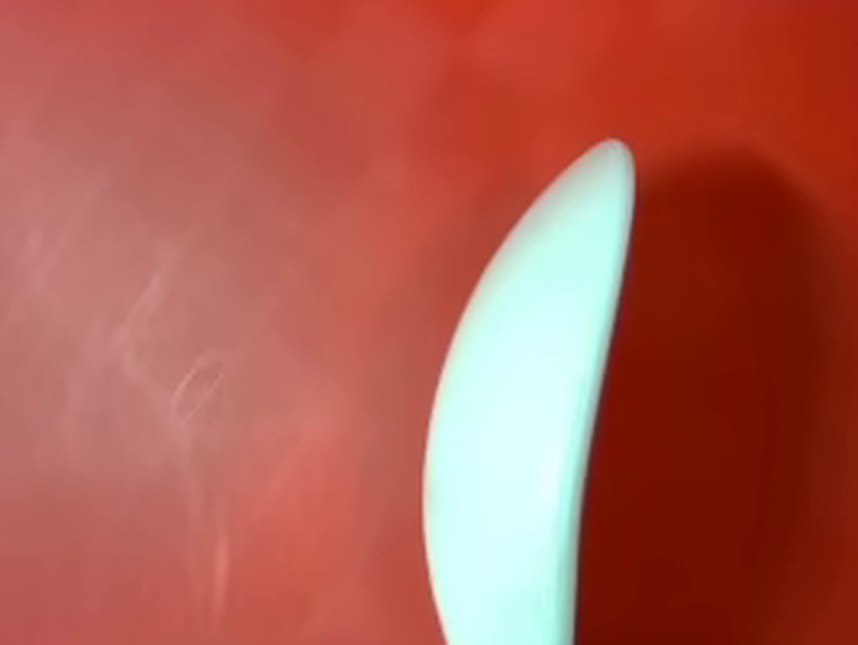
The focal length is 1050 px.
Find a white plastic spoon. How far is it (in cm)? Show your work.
Position in the image: (527, 456)
Opposite edges: (428, 539), (576, 557)
Size in the image = sqrt((576 - 428)^2 + (557 - 539)^2) = 149 px
Actual size: about 1.4 cm
Distance from the camera = focal length * actual size / size in the image = 1050 * 1.4 / 149 = 9.9 cm
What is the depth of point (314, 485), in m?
0.116
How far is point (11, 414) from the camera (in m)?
0.125
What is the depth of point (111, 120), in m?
0.119
